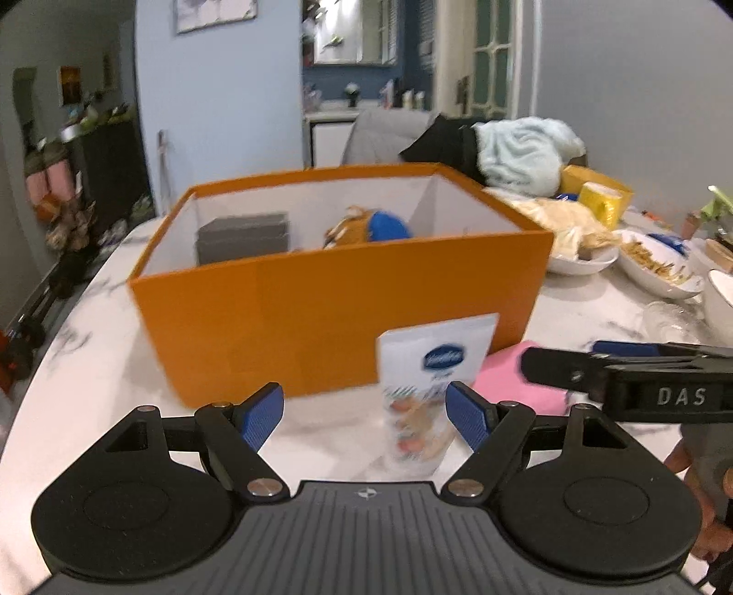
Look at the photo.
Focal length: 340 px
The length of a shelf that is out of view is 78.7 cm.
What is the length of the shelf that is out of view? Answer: 78.7 cm
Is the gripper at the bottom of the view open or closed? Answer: The gripper is open.
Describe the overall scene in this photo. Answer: A white marbled table holds a large open box with orange outer sides, and a pale packet with a blue label stands in front of it. Dishes, cloths and other household items sit farther back, with a room and a cabinet area blurred in the background. Black gripper parts with blue pads appear in the foreground, and another dark device is at the right.
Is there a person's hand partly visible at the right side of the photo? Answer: Yes, part of a hand can be seen at the right side.
Which sits further from the lens, the point at [99, 323] or the orange box at [339, 311]? Answer in a sentence. Answer: Of the orange box at [339, 311] and the point at [99, 323], the camera is farther from the point at [99, 323].
